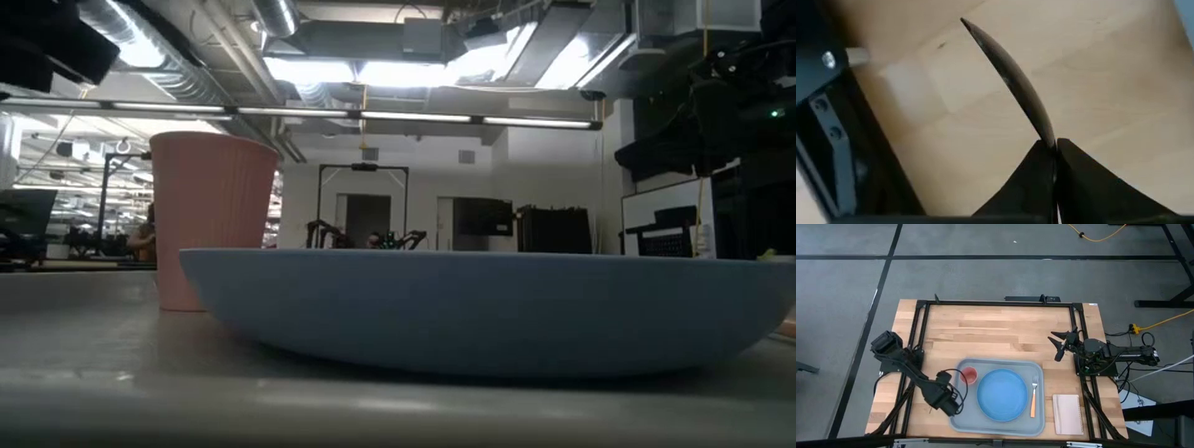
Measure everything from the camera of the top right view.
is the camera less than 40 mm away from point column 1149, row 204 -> No
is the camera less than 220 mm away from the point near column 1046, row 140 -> Yes
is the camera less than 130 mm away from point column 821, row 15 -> No
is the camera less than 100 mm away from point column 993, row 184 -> No
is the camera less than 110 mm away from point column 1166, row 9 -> No
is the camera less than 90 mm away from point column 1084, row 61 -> No
